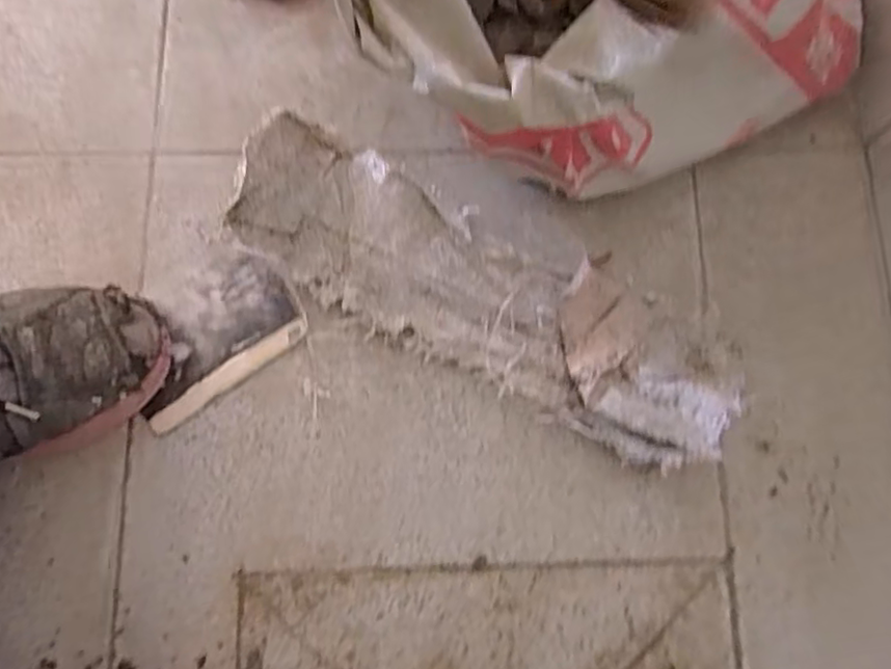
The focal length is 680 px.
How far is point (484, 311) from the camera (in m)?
0.441
